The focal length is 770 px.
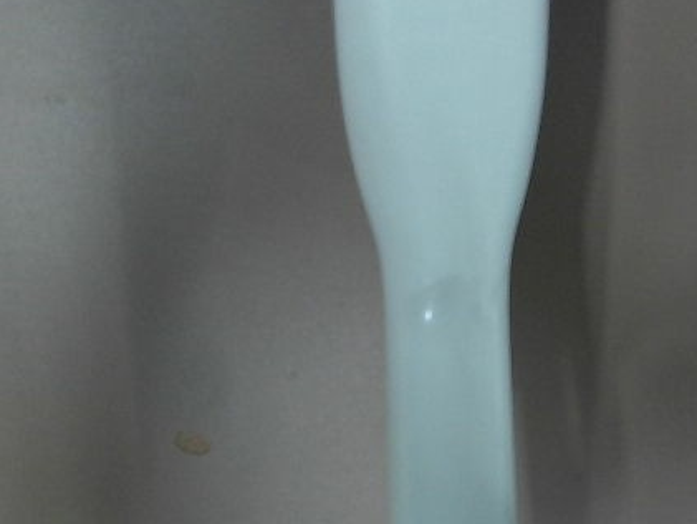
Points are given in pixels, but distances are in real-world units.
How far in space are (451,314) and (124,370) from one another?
0.118 meters

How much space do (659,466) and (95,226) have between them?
0.565 feet

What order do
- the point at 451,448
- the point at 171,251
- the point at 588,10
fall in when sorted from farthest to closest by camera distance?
the point at 171,251 → the point at 588,10 → the point at 451,448

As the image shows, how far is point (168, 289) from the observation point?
0.217 metres

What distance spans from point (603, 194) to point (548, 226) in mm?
16

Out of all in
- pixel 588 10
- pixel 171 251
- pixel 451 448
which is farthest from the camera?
pixel 171 251

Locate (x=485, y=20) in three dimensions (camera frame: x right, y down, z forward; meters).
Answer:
(0.025, -0.043, 0.140)

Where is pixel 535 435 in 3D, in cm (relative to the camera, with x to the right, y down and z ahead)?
(5.3, 4.9, 21.4)

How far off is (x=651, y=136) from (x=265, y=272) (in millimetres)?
109

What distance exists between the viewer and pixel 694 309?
20.4 centimetres

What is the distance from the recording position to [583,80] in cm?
19.7

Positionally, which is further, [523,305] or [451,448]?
[523,305]

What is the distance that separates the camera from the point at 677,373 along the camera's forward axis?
0.208 m

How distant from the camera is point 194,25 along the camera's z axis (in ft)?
0.669

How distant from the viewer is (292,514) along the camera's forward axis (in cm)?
22.5

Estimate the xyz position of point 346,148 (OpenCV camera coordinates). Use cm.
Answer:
(0.0, -3.0, 20.6)

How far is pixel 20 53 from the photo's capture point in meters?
0.209

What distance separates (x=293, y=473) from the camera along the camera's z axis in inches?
8.77

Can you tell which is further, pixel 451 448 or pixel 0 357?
pixel 0 357

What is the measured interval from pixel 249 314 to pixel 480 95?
0.101 metres

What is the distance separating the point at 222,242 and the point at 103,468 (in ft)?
0.254

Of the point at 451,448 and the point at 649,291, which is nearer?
the point at 451,448

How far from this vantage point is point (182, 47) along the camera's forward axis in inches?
8.08
